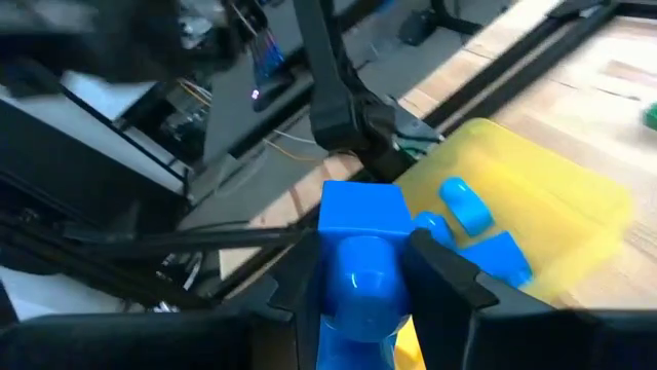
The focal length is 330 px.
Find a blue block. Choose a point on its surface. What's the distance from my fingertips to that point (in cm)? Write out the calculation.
Where the fingertips would meet: pixel (367, 243), depth: about 10.9 cm
Blue block: pixel (466, 206), depth: about 35.5 cm
Ahead = object depth - fingertip depth = 35.5 - 10.9 = 24.6 cm
Right of the fingertips: about 13.0 cm
Down from the fingertips: about 0.2 cm
Total distance = sqrt(ahead^2 + right^2 + down^2) = sqrt(24.6^2 + 13.0^2 + 0.2^2) = 27.8 cm
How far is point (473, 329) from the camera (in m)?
0.060
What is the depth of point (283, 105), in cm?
81.9
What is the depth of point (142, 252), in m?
0.406
